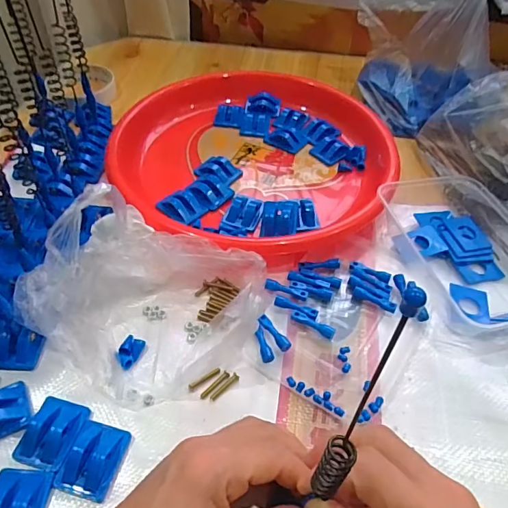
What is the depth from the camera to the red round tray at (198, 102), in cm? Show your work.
Opposite edges: (116, 123), (383, 208)
True span across the line of sight ~ 30.1 cm
Span in the image = sqrt((383 - 116)**2 + (208 - 123)**2) = 280 px
Focal length ~ 450 px
Depth = focal length * true span / span in the image = 450 * 30.1 / 280 = 48.4 cm
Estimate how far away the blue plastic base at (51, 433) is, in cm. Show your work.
Opposite edges: (70, 402), (30, 465)
True span across the line of sight ~ 5.0 cm
Span in the image = sqrt((70 - 30)**2 + (465 - 402)**2) = 75 px
Depth = focal length * true span / span in the image = 450 * 5.0 / 75 = 30.0 cm
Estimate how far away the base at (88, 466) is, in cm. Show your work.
Opposite edges: (109, 425), (75, 495)
True span across the line of sight ~ 5.0 cm
Span in the image = sqrt((109 - 75)**2 + (495 - 425)**2) = 78 px
Depth = focal length * true span / span in the image = 450 * 5.0 / 78 = 28.8 cm
